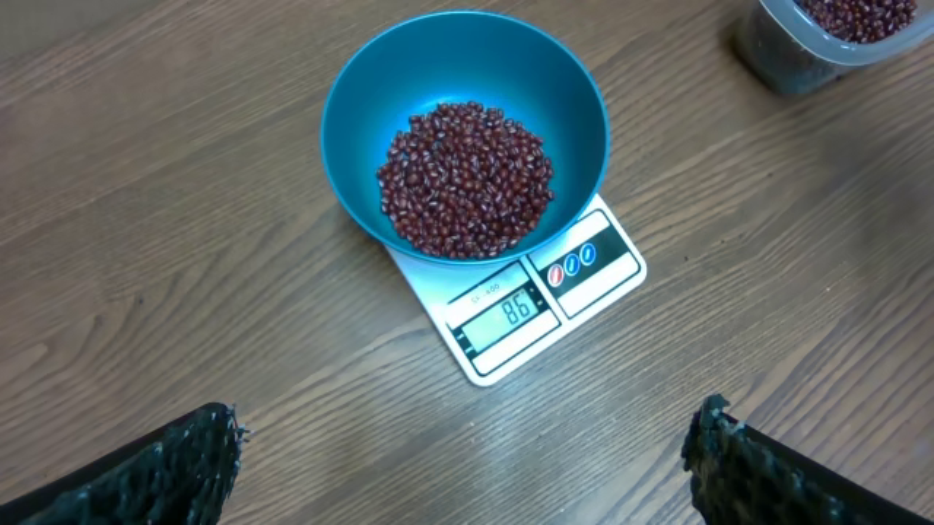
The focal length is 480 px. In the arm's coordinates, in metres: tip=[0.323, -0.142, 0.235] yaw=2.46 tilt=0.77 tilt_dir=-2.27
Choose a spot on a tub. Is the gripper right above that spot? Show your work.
Tub: pixel (817, 43)
Going straight down, the gripper lands at: (459, 423)
Offset right in the picture ≈ 0.253 m
Offset up in the picture ≈ 0.262 m
Picture right, in the arm's axes = (cos(yaw), sin(yaw)) = (cos(2.46), sin(2.46)) = (-0.777, 0.630)
Picture up, in the arm's axes = (-sin(yaw), cos(yaw)) = (-0.630, -0.777)
Move = offset right · picture right + offset up · picture up = 0.253 · (-0.777, 0.630) + 0.262 · (-0.630, -0.777) = (-0.362, -0.044) m
New position = tip + move = (0.323, -0.142) + (-0.362, -0.044) = (-0.039, -0.186) m
Distance to move = √((-0.362)² + (-0.044)²) = 0.365 m
Lined up (within 0.02 m)? 0.365 ≥ 0.02, so no
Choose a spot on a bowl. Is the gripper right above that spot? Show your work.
Bowl: pixel (365, 88)
Going straight down, the gripper lands at: (459, 423)
Offset right in the picture ≈ -0.065 m
Offset up in the picture ≈ 0.204 m
Picture right, in the arm's axes = (cos(yaw), sin(yaw)) = (cos(2.46), sin(2.46)) = (-0.777, 0.630)
Picture up, in the arm's axes = (-sin(yaw), cos(yaw)) = (-0.630, -0.777)
Move = offset right · picture right + offset up · picture up = -0.065 · (-0.777, 0.630) + 0.204 · (-0.630, -0.777) = (-0.078, -0.199) m
New position = tip + move = (0.323, -0.142) + (-0.078, -0.199) = (0.245, -0.341) m
Distance to move = √((-0.078)² + (-0.199)²) = 0.214 m
Lined up (within 0.02 m)? 0.214 ≥ 0.02, so no
